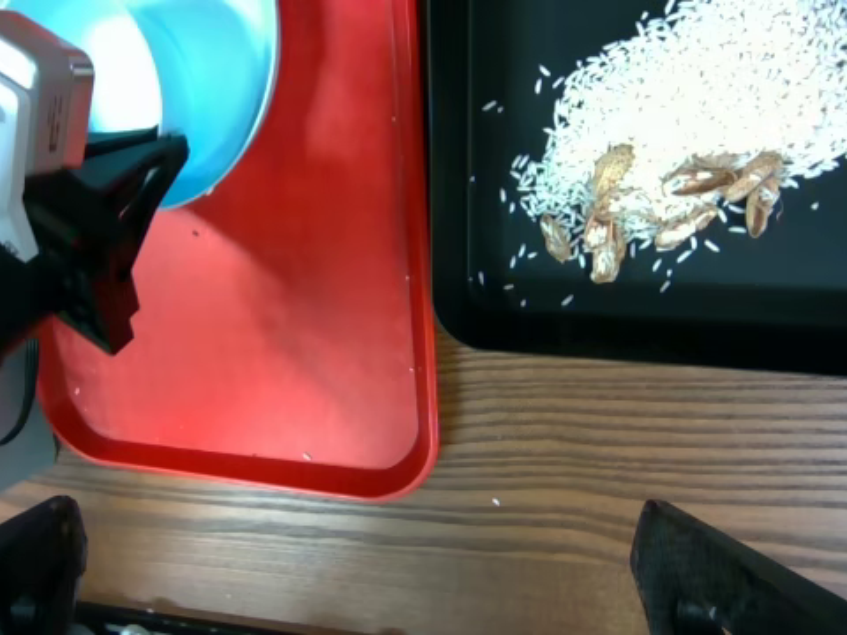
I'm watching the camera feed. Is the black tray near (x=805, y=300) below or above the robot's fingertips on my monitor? above
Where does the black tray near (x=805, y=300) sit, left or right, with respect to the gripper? right
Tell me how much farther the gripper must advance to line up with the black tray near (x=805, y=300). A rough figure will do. 6 inches
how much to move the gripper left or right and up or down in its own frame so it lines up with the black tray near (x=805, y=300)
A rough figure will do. right: 8 inches / down: 1 inch
